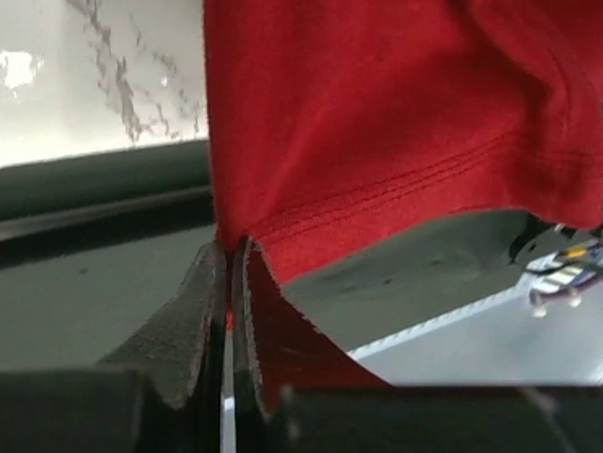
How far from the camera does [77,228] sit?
0.646 feet

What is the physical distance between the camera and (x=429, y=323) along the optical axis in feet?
1.304

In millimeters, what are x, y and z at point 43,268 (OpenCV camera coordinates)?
(-81, 13, 194)

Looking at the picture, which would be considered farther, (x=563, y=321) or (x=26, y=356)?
(x=563, y=321)

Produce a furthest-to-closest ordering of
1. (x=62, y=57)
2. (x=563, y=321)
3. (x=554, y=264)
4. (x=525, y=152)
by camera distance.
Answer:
(x=563, y=321) → (x=554, y=264) → (x=525, y=152) → (x=62, y=57)

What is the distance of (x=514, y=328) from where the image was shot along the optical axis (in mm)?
496

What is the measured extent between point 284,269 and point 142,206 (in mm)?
69

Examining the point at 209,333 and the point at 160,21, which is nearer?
the point at 209,333

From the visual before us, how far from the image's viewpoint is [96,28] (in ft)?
0.508

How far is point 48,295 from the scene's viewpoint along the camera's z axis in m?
0.202

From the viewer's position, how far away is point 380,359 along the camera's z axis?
38.7 cm

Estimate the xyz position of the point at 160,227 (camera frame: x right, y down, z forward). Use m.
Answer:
(-0.048, 0.000, 0.215)

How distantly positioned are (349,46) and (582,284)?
1.341ft

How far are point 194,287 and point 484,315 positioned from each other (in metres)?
0.362

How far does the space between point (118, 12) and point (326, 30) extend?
53 millimetres

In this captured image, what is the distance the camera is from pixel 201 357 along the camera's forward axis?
84 mm

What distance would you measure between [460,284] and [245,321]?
301 millimetres

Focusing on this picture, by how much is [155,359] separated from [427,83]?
120 millimetres

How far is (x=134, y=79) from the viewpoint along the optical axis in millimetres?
172

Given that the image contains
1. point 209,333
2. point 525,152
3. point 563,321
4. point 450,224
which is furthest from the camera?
point 563,321

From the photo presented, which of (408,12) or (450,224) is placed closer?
(408,12)

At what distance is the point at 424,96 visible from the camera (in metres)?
0.173

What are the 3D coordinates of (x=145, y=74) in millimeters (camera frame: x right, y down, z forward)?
(-43, -42, 173)
